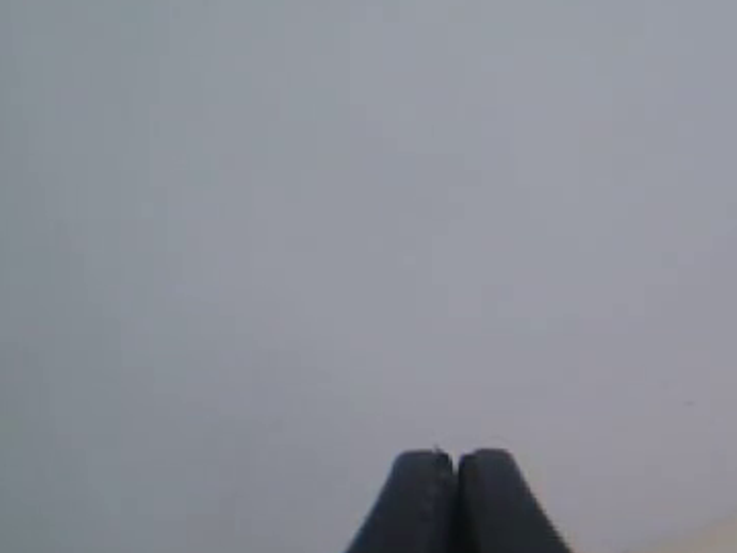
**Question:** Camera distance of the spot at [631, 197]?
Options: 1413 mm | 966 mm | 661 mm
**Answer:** 661 mm

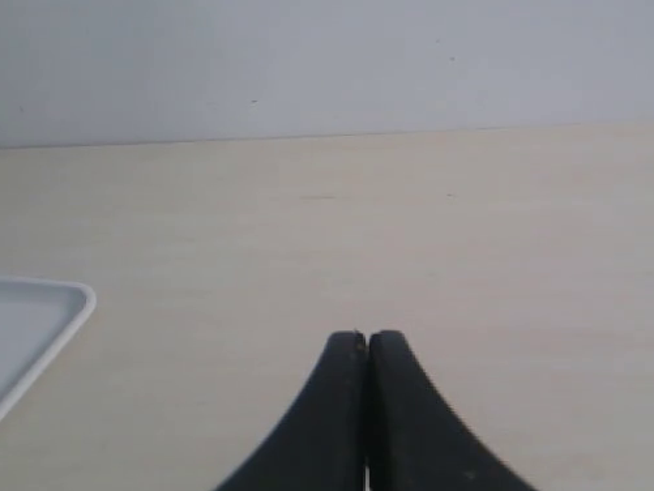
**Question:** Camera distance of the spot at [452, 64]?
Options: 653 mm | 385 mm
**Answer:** 653 mm

